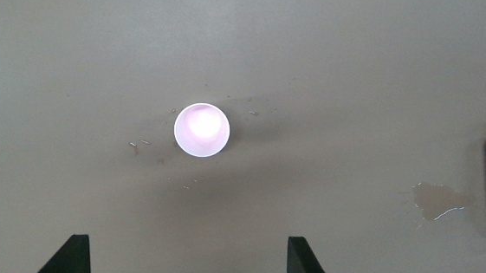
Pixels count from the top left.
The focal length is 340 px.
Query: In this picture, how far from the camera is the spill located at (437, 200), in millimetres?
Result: 566 mm
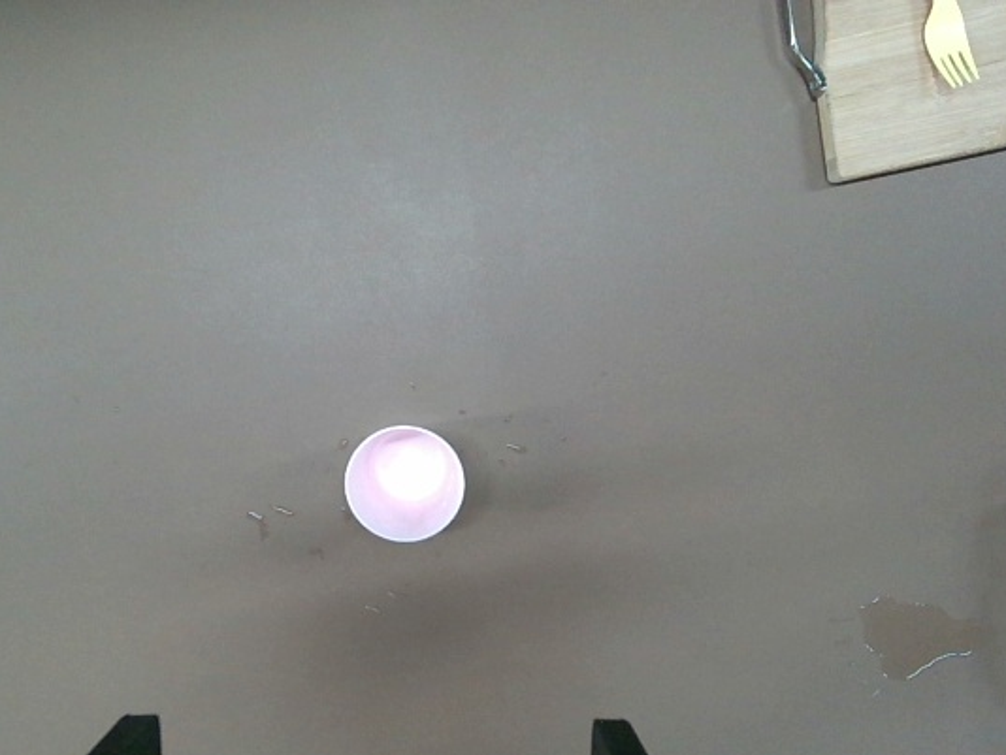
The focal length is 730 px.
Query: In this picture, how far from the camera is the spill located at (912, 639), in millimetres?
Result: 569 mm
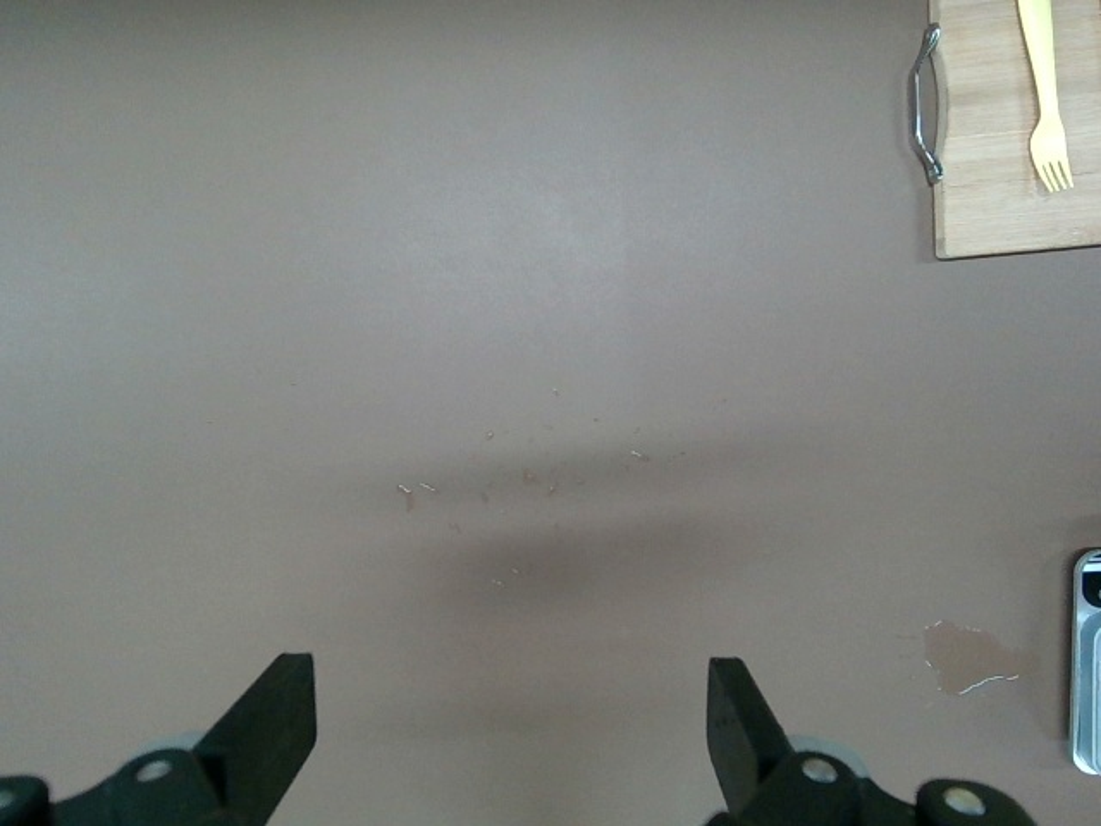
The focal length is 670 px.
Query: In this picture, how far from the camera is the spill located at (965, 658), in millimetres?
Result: 592 mm
